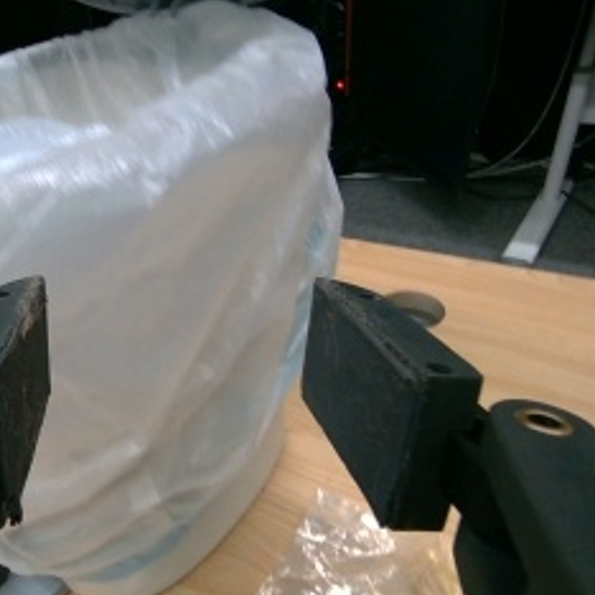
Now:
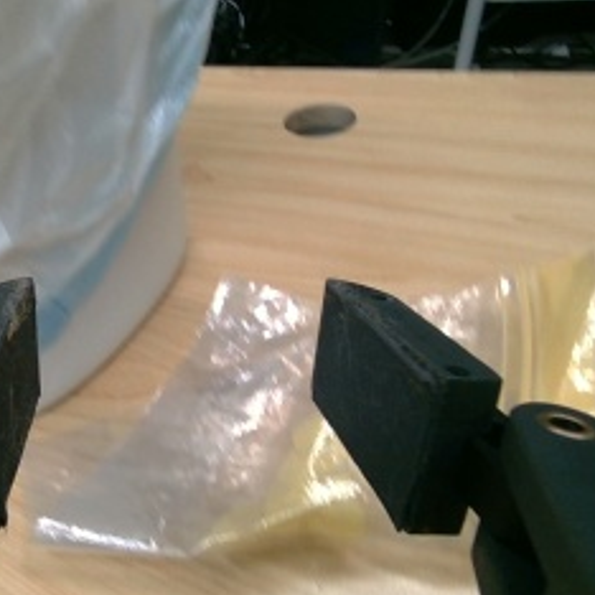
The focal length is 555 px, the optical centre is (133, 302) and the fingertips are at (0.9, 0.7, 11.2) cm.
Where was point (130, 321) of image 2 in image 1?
[233, 520]
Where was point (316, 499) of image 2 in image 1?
out of view
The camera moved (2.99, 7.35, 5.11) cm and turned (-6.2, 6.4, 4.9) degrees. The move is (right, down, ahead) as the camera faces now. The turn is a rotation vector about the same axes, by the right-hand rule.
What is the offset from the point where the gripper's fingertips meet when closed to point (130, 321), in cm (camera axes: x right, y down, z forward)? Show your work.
Match in image 1: (233, 520)
Lens distortion: small
Corrected for the turn = (233, 520) rotated by (6.2, -6.4, -4.9) degrees = (182, 444)
Shift in y = 444 - 321 = 123 px
Pixels from centre = 444 - 302 = 142 px
Depth = (focal length * move down - pixels from centre * move ahead) / shift = (555 * 7.35 - 142 * 5.11) / 123 = (4079.25 - 725.62) / 123 = 3353.63 / 123 = 27.3 cm
Right of the camera = (x - centre x) * depth / focal length = (130 - 133) * 27.3 / 555 = -0.1 cm
Down from the camera = (y - centre y) * depth / focal length = (321 - 302) * 27.3 / 555 = 0.9 cm
Offset = (right, down, depth) - fingertips = (-0.1, 0.9, 27.3) - (0.9, 0.7, 11.2) = (-1.0, 0.2, 16.1) cm
Is that point where the fingertips would close? no
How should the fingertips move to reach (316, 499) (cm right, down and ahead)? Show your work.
Match in image 1: out of view, so can't triangulate
Estimated depth ≈ 17.8 cm
Right of the camera = (x - centre x) * depth / focal length = (316 - 133) * 17.8 / 555 = 5.9 cm
Down from the camera = (y - centre y) * depth / focal length = (499 - 302) * 17.8 / 555 = 6.3 cm
Offset = (right, down, depth) - fingertips = (5.9, 6.3, 17.8) - (0.9, 0.7, 11.2) = (5.0, 5.6, 6.6) cm
Is that point where the fingertips would close? no
